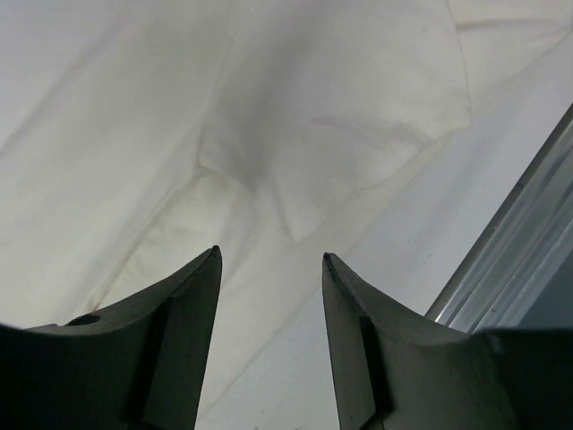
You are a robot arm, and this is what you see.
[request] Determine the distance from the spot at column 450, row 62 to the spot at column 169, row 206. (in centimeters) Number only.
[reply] 22.3
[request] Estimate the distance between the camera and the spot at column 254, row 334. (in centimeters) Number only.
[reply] 28.4
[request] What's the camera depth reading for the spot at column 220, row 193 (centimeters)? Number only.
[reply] 24.0
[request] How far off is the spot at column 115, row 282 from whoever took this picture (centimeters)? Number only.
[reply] 23.9
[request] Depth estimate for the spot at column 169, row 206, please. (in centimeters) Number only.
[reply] 23.3
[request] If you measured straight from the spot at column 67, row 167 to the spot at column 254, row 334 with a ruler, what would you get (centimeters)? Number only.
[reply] 18.2
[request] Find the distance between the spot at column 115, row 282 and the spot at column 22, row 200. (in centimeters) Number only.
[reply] 7.8
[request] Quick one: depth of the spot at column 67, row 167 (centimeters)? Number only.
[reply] 22.5
